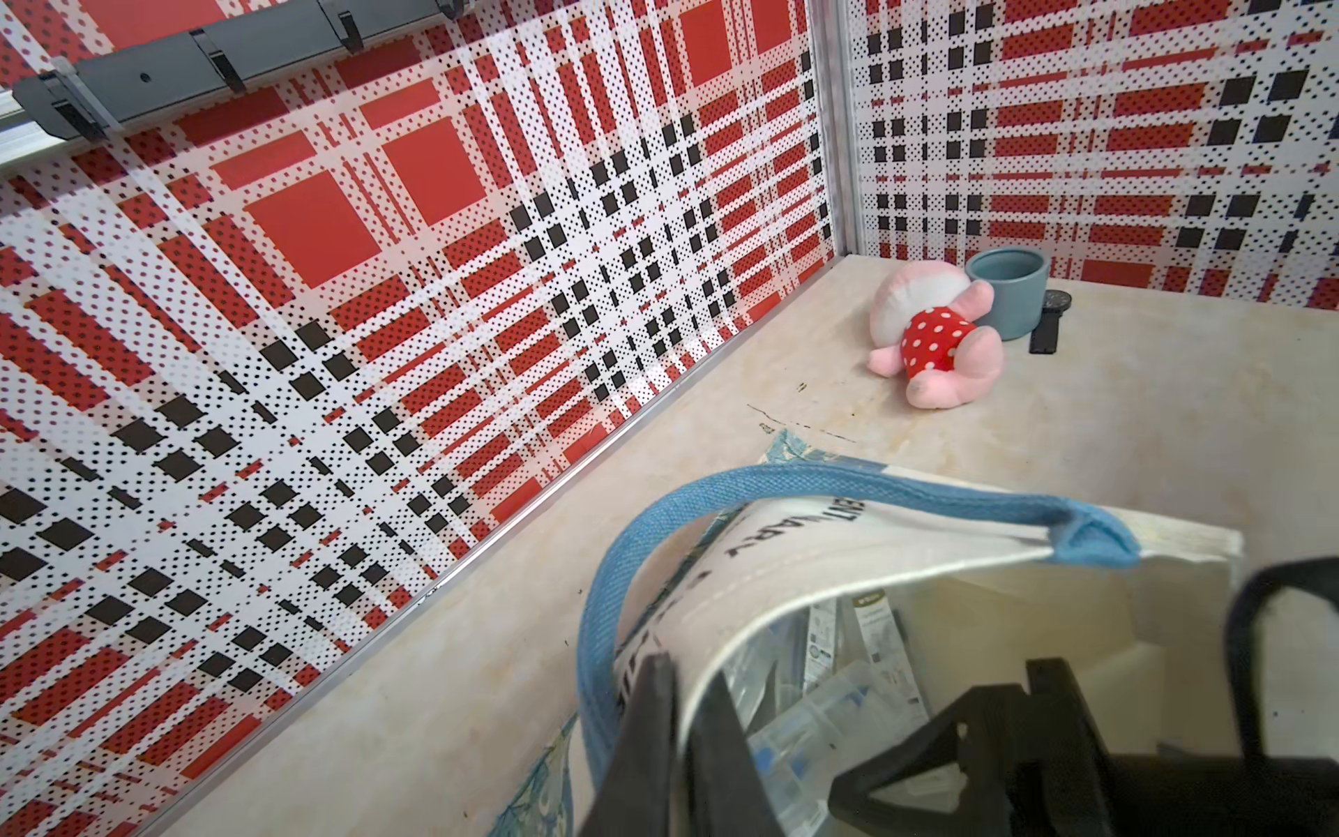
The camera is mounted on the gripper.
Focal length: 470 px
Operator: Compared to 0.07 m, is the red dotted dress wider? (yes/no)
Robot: No.
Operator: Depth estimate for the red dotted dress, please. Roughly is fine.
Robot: Roughly 0.48 m.
